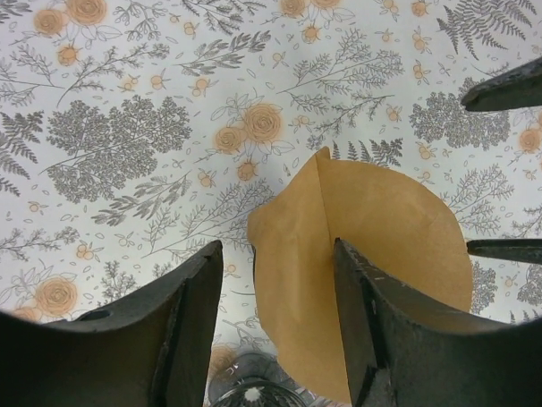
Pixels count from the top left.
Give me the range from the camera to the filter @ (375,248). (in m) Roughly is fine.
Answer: 0.16 m
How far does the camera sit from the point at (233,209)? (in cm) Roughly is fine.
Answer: 38 cm
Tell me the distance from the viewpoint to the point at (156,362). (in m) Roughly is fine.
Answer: 0.07 m
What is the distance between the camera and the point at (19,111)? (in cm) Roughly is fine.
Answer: 36 cm
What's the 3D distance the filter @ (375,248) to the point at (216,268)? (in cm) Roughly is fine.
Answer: 7 cm
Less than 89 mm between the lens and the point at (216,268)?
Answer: No
